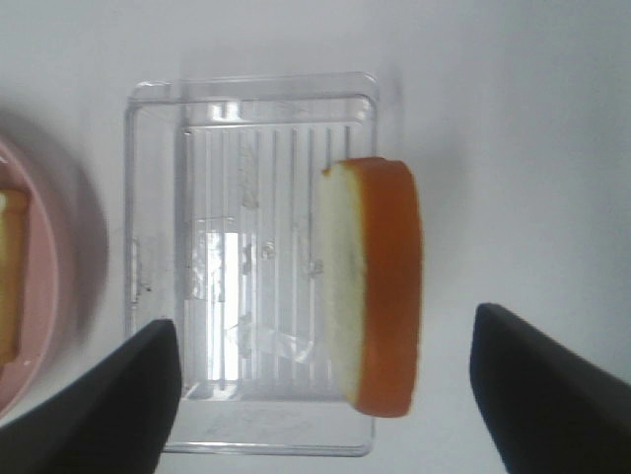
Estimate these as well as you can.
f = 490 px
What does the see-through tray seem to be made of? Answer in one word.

Plastic

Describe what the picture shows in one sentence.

A slice of bread with a brown crust stands on edge in a clear tray on a light surface, with part of a pink dish at the left and two dark gripper fingers at the bottom.

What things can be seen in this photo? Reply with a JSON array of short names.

["clear tray", "slice of bread with a brown crust", "pink round dish", "brown item in the pink dish", "light grey surface", "two dark gripper fingers"]

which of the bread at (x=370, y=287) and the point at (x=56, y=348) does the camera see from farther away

the point at (x=56, y=348)

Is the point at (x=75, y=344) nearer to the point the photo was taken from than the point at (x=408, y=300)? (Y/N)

N

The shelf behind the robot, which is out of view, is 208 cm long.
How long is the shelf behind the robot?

The shelf is 208 cm long.

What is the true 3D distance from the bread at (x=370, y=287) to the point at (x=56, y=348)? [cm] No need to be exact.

24 centimetres

